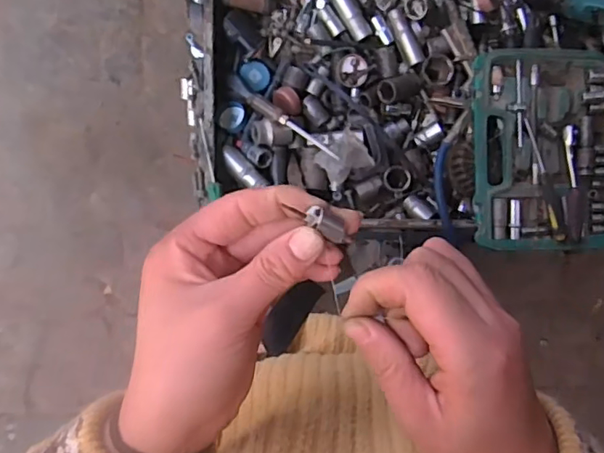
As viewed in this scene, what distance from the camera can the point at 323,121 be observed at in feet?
2.360

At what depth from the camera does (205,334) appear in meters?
0.246

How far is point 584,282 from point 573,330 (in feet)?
0.405

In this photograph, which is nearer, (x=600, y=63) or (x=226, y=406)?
(x=226, y=406)

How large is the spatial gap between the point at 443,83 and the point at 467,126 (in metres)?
0.072

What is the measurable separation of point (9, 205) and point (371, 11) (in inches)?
44.33

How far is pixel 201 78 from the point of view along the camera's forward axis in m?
0.686

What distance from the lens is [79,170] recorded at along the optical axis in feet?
4.858

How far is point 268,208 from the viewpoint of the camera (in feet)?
0.883

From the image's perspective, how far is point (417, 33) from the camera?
2.286 ft

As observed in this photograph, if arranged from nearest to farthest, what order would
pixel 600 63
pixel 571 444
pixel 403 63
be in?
1. pixel 571 444
2. pixel 600 63
3. pixel 403 63

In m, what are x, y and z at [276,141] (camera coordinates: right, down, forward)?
(-0.028, -0.107, 0.709)

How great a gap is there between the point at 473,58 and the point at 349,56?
157mm

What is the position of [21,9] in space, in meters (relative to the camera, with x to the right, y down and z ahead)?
(-0.663, -0.520, 1.426)

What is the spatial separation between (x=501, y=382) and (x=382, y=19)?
603 millimetres

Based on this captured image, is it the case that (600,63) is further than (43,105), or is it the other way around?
(43,105)

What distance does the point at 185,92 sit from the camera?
701 mm

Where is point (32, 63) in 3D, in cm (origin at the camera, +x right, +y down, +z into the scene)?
(-63.9, -39.0, 142.0)

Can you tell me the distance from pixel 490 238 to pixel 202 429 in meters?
0.483

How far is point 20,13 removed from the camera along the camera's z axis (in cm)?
142.7

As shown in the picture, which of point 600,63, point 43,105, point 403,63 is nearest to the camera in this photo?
point 600,63

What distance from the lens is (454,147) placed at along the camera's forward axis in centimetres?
68.0

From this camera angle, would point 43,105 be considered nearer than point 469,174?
No
